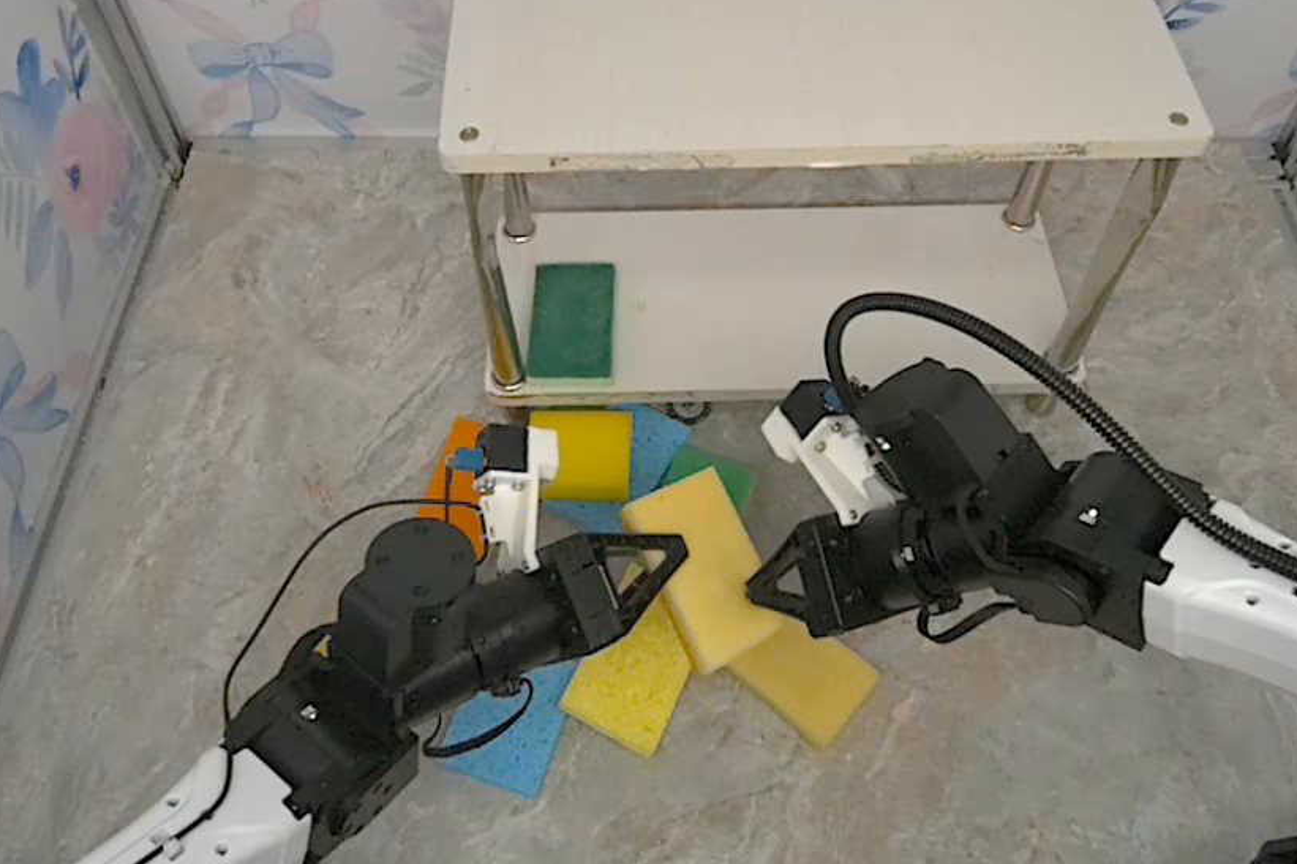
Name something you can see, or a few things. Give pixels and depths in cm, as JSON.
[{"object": "dark green scouring sponge", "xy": [572, 310], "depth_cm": 99.7}]
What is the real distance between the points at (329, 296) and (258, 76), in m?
0.261
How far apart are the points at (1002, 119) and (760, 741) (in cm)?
47.4
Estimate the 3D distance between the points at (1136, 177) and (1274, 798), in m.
0.448
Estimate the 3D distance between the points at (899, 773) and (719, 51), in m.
0.528
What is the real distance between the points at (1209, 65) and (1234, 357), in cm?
31.0
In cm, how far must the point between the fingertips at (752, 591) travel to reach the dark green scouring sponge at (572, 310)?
32.1
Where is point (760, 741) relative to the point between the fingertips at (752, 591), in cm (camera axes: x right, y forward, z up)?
1.3, 9.4, -13.5
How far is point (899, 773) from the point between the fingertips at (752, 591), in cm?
20.6
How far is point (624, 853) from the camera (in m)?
0.809
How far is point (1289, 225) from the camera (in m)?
1.190
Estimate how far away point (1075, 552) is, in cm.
55.2
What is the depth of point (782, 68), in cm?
79.8
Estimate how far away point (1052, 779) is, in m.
0.843
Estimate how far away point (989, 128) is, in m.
0.762
